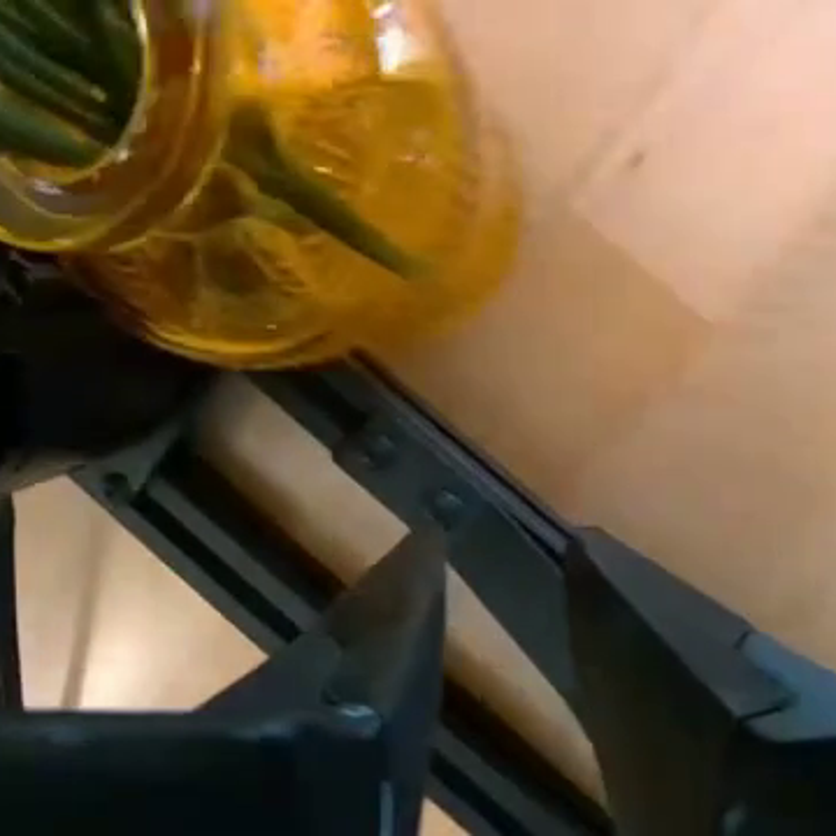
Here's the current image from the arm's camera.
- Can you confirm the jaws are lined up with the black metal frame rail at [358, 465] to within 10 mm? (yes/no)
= no
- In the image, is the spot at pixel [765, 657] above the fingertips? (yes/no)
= no
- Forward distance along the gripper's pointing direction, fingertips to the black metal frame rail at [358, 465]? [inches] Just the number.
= 2
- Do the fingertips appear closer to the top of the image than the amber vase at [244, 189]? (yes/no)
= no
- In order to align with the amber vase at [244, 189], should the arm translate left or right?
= left
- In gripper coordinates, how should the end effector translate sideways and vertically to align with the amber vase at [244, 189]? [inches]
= left 1; up 2
